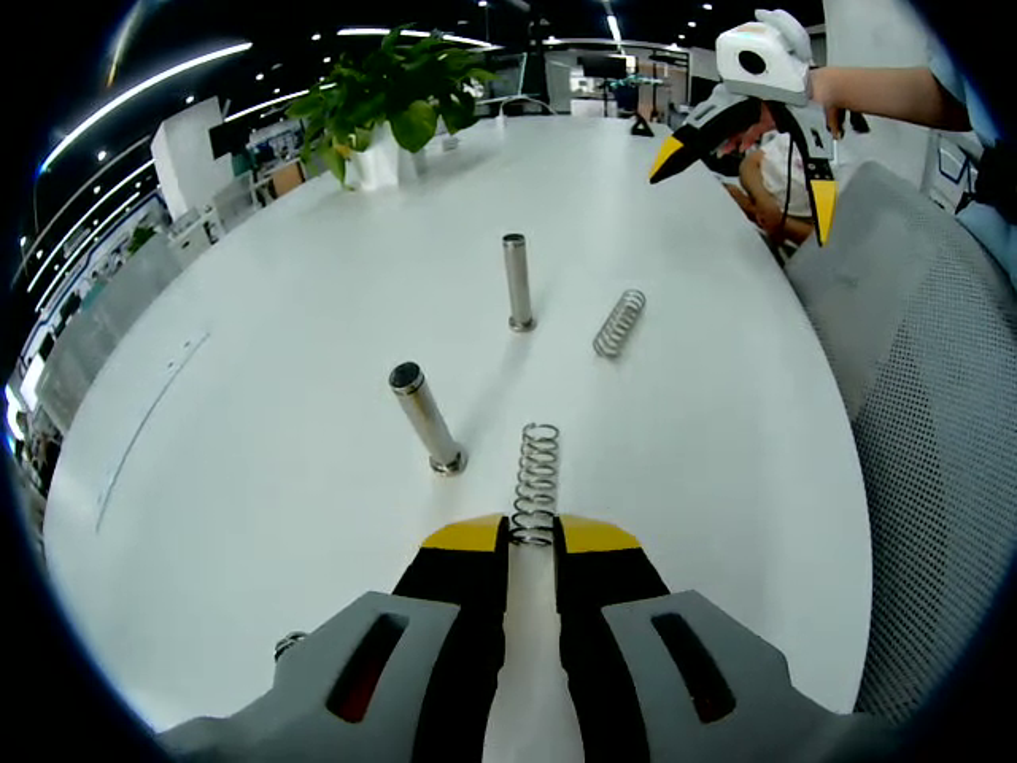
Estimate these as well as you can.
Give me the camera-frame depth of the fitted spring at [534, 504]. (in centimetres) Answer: roughly 12.7 centimetres
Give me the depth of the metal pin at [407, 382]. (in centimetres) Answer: roughly 10.0 centimetres
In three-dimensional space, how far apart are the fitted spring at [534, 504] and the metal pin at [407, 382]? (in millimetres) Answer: roughly 69 millimetres
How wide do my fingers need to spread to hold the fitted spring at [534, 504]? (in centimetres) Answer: roughly 1.7 centimetres
